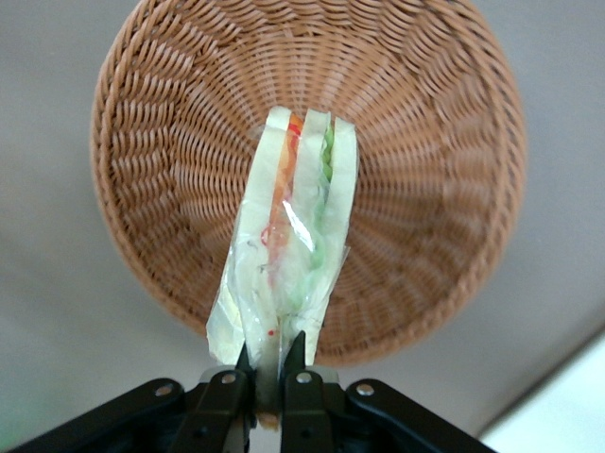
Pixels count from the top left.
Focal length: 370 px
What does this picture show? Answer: A black gripper holds a sandwich in clear plastic wrap above a round woven basket on a grey surface.
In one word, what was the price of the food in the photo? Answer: Unknown
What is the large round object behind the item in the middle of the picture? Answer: A woven wicker basket
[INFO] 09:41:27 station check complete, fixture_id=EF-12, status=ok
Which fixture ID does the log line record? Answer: The log line records the fixture ID EF-12.
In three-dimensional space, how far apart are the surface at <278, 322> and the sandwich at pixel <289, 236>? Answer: About 37 mm, straight-line.
